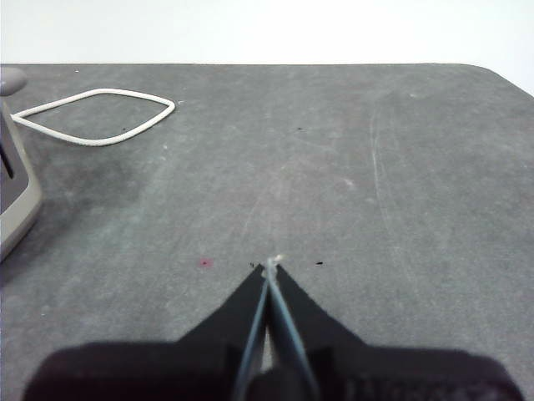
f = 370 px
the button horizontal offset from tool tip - Left by 6.4 in
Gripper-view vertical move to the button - Up
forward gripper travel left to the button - 5.1 in
